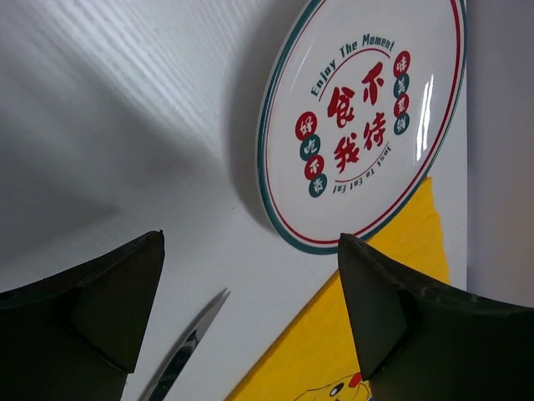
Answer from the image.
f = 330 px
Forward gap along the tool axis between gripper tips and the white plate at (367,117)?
Approx. 12.3 centimeters.
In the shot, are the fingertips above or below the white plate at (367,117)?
Below.
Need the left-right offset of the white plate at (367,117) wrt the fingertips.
Right 8.4 centimeters.
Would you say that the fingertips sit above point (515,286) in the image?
Yes.
